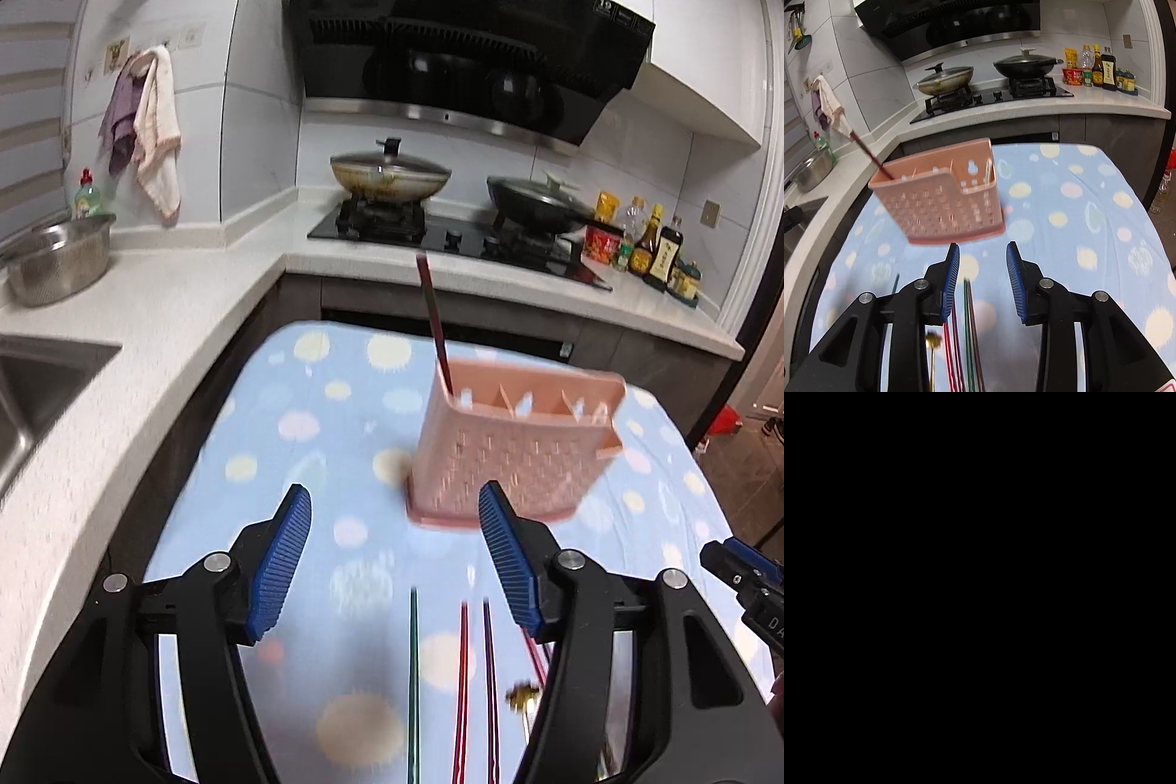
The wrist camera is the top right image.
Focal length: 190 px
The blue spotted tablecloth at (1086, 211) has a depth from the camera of 29.6 cm.
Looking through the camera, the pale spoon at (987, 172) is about 28.5 cm away.
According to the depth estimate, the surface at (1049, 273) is 23.4 cm from the camera.
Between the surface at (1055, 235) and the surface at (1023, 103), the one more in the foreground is the surface at (1055, 235).
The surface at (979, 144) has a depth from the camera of 26.0 cm.
